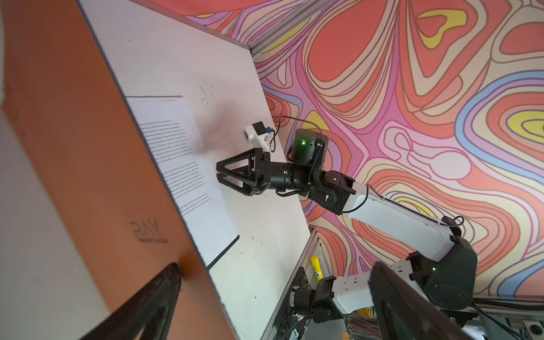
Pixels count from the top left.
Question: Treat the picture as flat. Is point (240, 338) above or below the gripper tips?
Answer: below

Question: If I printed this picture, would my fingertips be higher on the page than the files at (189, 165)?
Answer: no

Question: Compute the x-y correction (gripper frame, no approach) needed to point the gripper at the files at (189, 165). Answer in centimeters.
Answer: left by 16.4 cm; down by 7.9 cm

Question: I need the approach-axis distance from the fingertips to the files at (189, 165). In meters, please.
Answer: 0.281 m

